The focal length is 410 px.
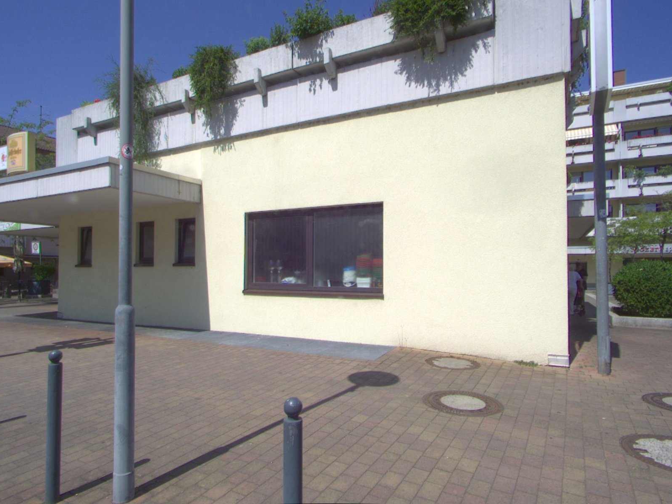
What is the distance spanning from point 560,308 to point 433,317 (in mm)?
1745

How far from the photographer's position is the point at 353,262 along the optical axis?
7.25 m

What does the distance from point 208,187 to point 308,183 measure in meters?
2.52

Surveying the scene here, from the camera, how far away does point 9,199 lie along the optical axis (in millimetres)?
8453

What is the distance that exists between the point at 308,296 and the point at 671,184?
34.6m

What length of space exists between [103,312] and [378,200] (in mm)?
7574

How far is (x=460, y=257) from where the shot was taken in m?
6.34

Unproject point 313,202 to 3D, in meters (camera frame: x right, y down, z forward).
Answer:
(-0.41, -0.86, 7.55)

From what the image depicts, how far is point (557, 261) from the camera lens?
227 inches

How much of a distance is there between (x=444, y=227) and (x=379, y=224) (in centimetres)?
112

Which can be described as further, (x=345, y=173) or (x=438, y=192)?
(x=345, y=173)

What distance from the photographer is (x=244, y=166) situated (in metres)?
8.31

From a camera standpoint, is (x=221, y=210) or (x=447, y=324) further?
(x=221, y=210)

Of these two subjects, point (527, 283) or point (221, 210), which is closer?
point (527, 283)

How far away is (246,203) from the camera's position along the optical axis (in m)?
8.26

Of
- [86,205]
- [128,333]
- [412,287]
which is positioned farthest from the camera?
[86,205]

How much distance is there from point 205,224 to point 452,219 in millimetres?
5143

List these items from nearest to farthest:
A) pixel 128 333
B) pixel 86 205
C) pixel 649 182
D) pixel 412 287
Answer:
pixel 412 287 → pixel 128 333 → pixel 86 205 → pixel 649 182

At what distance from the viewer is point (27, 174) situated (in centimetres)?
808

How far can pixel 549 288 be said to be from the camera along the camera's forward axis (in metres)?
5.78

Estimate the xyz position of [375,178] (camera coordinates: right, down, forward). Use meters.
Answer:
(0.67, -1.19, 7.01)

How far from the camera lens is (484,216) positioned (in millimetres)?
6214

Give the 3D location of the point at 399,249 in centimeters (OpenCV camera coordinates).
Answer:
(103, -4, 676)
